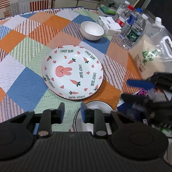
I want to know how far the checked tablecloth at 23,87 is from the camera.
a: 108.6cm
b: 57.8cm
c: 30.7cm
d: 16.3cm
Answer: c
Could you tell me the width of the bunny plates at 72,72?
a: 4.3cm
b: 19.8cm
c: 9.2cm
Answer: b
